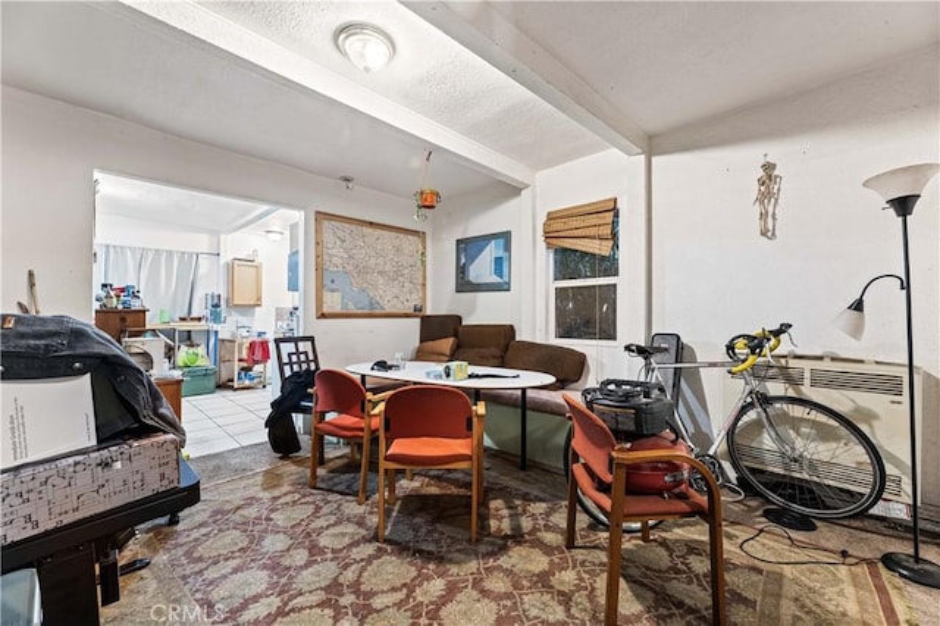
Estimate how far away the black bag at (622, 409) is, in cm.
166.6
